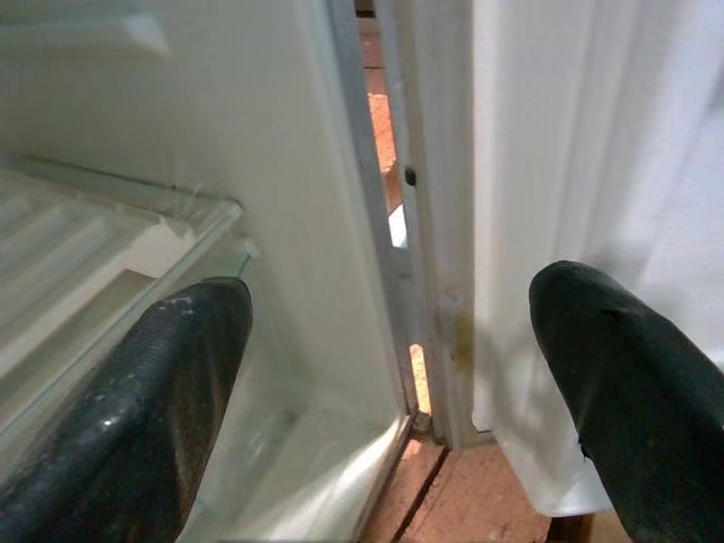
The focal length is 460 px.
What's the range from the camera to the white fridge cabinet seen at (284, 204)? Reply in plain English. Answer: Seen from the camera, the white fridge cabinet seen at (284, 204) lies at a depth of 26.5cm.
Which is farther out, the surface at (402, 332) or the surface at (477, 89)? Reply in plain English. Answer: Of the surface at (402, 332) and the surface at (477, 89), the one with the larger depth is the surface at (402, 332).
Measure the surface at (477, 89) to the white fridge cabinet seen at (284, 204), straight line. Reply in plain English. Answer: Straight-line distance, the surface at (477, 89) to the white fridge cabinet seen at (284, 204): 13.2cm.
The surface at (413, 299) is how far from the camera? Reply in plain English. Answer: Seen from the camera, the surface at (413, 299) lies at a depth of 29.4cm.
